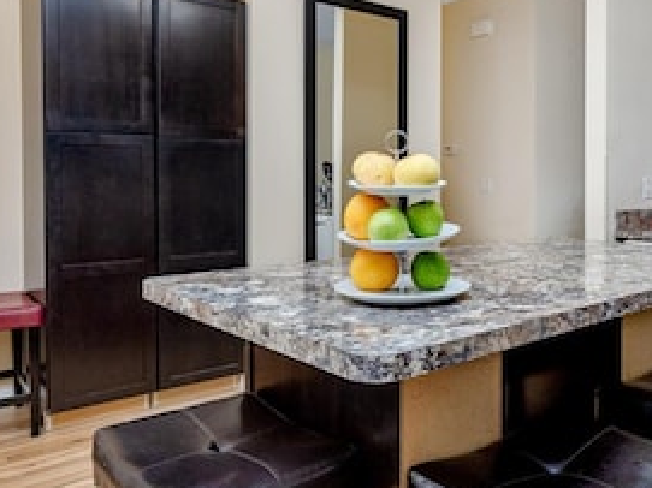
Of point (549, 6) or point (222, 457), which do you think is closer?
point (222, 457)

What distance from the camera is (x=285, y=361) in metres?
1.55

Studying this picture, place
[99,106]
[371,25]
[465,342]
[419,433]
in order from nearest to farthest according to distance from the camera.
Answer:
[465,342] → [419,433] → [99,106] → [371,25]

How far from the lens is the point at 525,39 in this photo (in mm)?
4918

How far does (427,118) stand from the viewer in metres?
4.20

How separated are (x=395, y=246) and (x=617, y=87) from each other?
2.47 m

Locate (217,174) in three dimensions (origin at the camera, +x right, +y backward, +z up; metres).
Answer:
(-0.53, -3.54, 0.38)

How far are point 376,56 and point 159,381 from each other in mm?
2221

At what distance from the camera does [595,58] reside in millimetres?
3066

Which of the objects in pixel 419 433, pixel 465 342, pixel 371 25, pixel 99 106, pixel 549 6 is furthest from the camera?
pixel 549 6

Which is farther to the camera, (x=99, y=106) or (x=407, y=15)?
(x=407, y=15)

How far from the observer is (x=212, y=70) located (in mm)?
3482

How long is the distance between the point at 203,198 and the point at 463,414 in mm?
2442

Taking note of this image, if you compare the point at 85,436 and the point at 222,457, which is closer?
the point at 222,457

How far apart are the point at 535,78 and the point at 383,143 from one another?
66.1 inches

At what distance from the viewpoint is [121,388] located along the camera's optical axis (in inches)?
134

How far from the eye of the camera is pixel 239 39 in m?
3.52

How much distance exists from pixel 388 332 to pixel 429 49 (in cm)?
349

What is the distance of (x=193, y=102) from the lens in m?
3.44

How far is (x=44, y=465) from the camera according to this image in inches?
115

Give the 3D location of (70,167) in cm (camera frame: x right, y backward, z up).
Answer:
(-112, -318, 36)

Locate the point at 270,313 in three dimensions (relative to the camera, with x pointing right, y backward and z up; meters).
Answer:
(-0.09, -1.21, -0.12)

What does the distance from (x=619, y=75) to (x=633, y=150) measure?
0.42 meters
